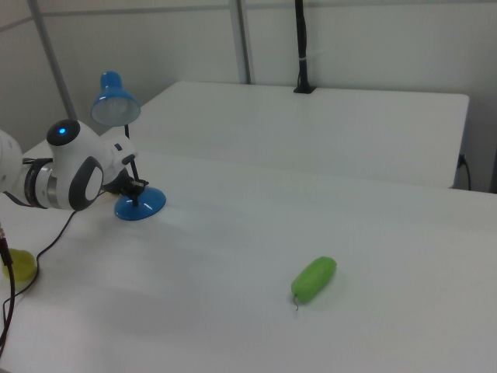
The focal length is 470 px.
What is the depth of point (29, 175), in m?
0.948
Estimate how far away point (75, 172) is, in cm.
93.5
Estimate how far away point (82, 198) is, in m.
0.943
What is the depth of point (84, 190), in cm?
93.9
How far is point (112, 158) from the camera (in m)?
1.050
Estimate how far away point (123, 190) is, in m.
1.166
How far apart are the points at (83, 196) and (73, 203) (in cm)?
2.3
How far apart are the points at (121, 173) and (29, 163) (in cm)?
20.5
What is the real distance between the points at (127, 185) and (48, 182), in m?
0.239
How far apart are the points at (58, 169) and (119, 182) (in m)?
0.196
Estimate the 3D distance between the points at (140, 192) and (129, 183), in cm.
4.8
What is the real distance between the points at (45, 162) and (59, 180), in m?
0.077
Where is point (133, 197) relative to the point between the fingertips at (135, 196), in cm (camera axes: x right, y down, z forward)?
0.2, 0.1, -2.5
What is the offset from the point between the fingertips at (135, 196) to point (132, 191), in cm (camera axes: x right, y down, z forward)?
0.4, -1.5, -5.1
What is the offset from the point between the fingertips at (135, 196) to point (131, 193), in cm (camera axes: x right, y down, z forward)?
0.4, -1.1, -5.7
